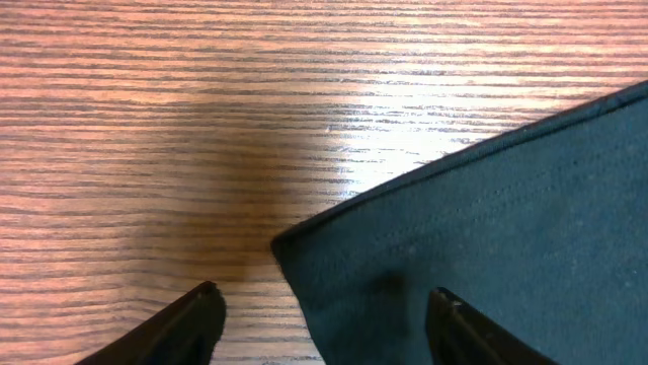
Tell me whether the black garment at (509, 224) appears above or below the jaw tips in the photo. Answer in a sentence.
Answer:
The black garment at (509, 224) appears above the jaw tips in the photo.
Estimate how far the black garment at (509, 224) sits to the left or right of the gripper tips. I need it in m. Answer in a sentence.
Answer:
The lateral shift required before the jaws line up with the black garment at (509, 224) is 0.067 m right.
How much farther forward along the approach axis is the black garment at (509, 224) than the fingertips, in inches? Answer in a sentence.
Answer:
The forward distance from the fingertips along the approach axis to the black garment at (509, 224) is 1.1 in.
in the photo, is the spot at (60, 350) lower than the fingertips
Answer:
Yes.
